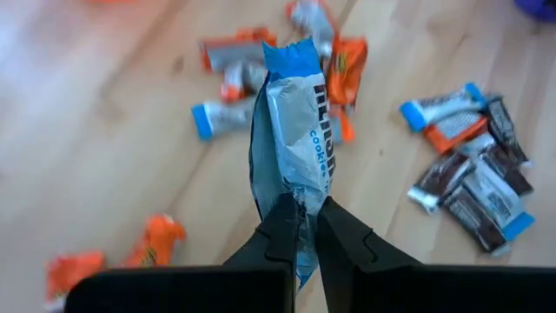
- Say how far pixel (41, 127) is from the blue-and-silver candy located at (294, 122). Use cm. Round it.
- Looks like 27 cm.
- Based on this photo, what's the distance between pixel (333, 59) and pixel (332, 208) (cm)? Round it.
- Somewhere around 23 cm.
- How far is the blue-and-silver candy located at (294, 122) from me, looking through this camera (cm)? Round it.
- Roughly 9 cm from the viewpoint.
